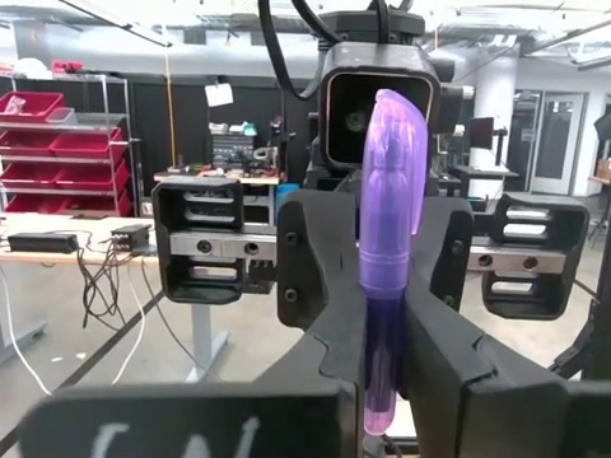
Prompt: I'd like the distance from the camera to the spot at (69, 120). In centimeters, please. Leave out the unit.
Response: 488.9

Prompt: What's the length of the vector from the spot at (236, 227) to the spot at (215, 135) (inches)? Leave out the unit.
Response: 201.5

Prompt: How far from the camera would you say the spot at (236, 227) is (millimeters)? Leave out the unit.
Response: 187

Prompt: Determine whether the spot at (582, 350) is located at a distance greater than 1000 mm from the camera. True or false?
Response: False.

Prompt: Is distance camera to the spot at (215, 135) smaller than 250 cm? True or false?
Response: False.

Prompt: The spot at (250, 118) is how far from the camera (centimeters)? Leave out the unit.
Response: 516.2

